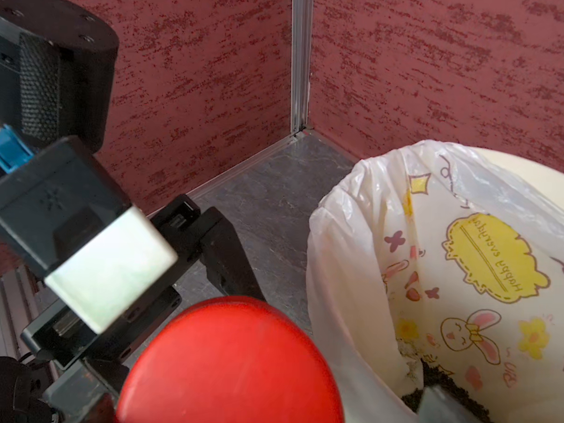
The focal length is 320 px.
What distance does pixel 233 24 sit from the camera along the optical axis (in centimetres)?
64.3

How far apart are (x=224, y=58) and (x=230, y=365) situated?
679mm

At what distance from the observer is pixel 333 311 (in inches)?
8.33

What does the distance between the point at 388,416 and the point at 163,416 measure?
6.30 inches

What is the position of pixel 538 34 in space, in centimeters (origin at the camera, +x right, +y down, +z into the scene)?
(33.2, -21.3, 44.7)

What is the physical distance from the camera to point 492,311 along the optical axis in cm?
35.1

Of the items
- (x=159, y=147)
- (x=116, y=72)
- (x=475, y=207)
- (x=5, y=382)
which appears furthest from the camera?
(x=159, y=147)

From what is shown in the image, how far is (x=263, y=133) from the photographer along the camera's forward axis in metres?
0.85

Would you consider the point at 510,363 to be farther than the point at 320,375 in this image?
Yes

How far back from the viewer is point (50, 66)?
0.434 ft

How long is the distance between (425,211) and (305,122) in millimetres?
626

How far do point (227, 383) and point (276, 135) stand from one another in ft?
2.77

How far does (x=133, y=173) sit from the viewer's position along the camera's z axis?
25.74 inches

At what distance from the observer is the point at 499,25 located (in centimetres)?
47.5

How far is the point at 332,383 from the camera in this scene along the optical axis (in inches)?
3.46

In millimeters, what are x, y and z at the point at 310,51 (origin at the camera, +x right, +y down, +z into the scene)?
(65, -350, 775)

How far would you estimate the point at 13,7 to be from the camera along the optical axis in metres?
0.13

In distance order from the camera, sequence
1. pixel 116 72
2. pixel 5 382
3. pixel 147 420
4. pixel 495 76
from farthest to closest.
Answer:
pixel 116 72 → pixel 495 76 → pixel 5 382 → pixel 147 420

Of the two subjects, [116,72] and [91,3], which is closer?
[91,3]

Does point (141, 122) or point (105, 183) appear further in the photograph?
point (141, 122)

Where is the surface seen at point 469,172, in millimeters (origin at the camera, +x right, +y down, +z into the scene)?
(171, -33, 304)

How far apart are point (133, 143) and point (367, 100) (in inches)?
19.58

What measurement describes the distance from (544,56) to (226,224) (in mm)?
505
